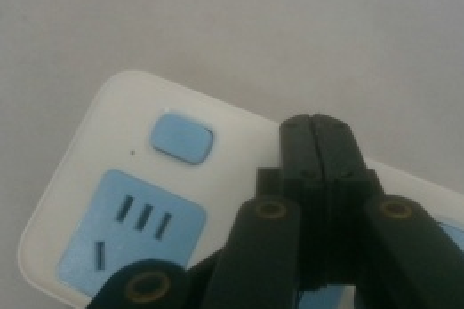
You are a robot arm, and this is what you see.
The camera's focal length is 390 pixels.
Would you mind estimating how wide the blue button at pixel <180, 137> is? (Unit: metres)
0.012 metres
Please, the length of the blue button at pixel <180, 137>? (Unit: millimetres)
19 millimetres
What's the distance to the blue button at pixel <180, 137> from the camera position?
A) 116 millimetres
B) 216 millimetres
A)
